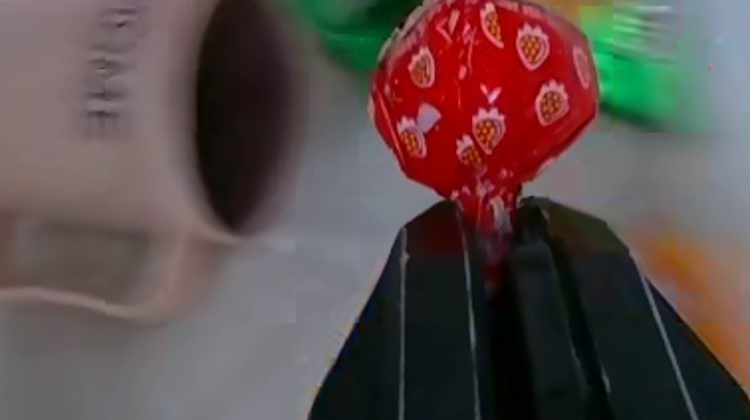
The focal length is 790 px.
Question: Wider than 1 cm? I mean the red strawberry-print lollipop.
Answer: yes

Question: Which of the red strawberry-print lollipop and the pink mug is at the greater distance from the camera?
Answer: the pink mug

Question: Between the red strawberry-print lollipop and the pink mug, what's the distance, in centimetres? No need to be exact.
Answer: 14 cm

